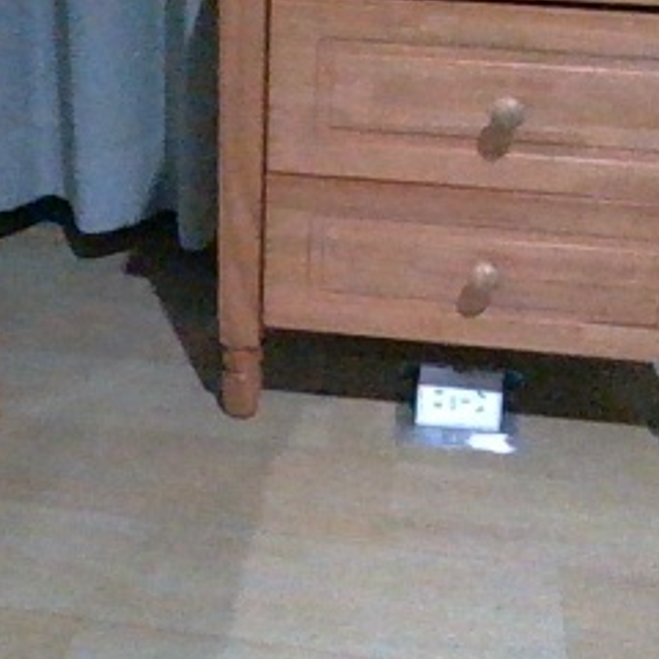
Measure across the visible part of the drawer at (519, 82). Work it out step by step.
Physical size ~ 14.0 cm
Edge pixels: (513, 187), (525, 7)
Size in pixels = sqrt((525 - 513)**2 + (187 - 7)**2) = 180 px
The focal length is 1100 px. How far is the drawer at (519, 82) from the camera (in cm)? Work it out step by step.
Depth = focal length * physical size / size in pixels = 1100 * 14.0 / 180 = 85.6 cm
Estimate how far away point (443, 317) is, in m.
0.964
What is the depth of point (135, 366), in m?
1.123
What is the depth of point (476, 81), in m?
0.850
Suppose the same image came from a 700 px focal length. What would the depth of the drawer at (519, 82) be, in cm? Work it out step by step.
Depth = focal length * physical size / size in pixels = 700 * 14.0 / 180 = 54.4 cm
